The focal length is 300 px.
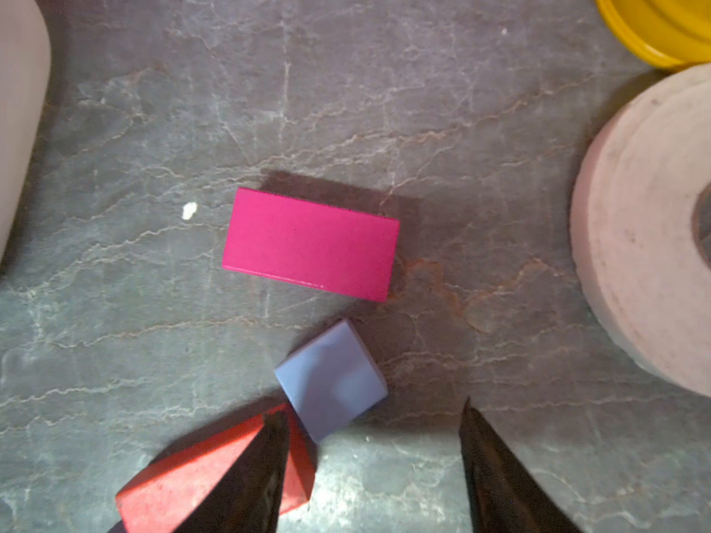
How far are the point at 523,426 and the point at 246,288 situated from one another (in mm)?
122

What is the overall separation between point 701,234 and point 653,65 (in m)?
0.070

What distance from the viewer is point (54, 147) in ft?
0.424

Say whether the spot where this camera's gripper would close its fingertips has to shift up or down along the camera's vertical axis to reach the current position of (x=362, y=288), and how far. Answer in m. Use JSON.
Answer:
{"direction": "up", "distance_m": 0.042}

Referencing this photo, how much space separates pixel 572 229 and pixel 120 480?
20.1cm

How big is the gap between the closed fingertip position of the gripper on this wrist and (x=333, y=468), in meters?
0.037

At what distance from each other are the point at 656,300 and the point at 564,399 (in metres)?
0.049

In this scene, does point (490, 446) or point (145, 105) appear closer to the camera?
point (490, 446)

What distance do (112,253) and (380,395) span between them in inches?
4.68

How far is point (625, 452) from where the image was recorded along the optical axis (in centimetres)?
11.4

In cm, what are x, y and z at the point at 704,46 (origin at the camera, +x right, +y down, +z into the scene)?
(13.4, -7.8, 10.6)

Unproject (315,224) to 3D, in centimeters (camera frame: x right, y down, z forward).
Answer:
(-1.4, -1.4, 10.9)

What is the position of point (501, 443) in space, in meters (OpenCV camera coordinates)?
(0.038, 0.043, 0.076)

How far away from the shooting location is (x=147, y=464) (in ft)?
0.401

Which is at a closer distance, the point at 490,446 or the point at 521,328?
the point at 490,446

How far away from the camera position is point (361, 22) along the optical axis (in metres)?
0.126

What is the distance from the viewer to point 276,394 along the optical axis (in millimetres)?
121

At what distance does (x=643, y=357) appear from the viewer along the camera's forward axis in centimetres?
10.8

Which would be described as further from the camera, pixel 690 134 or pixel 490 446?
pixel 690 134

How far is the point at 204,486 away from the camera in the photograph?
106 millimetres

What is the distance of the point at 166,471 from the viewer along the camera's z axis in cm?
10.9

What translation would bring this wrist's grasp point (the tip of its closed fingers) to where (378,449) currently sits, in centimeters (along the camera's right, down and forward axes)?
(0.3, 1.8, 2.3)

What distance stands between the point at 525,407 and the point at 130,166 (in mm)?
185

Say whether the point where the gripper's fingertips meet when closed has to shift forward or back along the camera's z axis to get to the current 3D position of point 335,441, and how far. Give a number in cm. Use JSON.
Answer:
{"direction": "forward", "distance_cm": 2.4}

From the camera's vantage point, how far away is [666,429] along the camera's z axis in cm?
11.4
